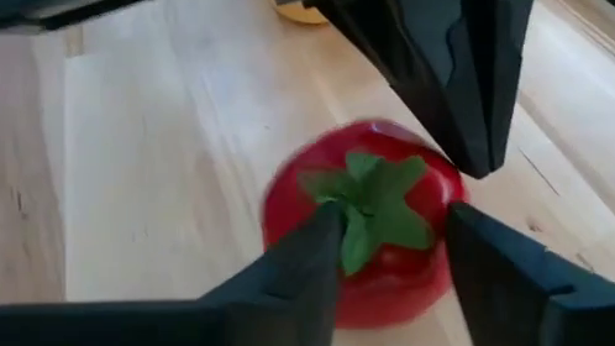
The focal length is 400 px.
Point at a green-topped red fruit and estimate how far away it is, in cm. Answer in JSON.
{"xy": [368, 167], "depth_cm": 10.7}
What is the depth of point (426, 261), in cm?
10.2
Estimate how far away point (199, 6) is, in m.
0.266
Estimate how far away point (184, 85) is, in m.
0.226
